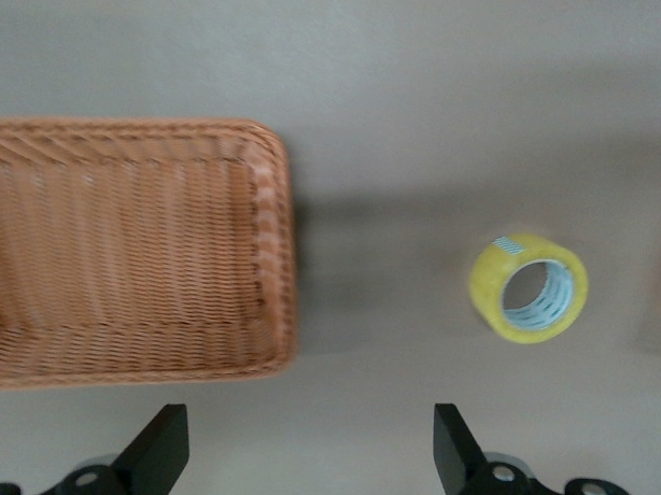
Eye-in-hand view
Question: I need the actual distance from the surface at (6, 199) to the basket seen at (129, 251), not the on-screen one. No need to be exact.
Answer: Approximately 12 cm.

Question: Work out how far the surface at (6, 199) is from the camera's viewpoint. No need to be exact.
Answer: Approximately 40 cm.

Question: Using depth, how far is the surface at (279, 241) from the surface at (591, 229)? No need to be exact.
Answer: Approximately 35 cm.

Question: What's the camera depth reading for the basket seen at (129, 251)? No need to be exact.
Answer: Approximately 42 cm.

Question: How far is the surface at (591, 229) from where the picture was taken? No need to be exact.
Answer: Approximately 46 cm.

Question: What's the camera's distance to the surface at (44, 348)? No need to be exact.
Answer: Approximately 43 cm.

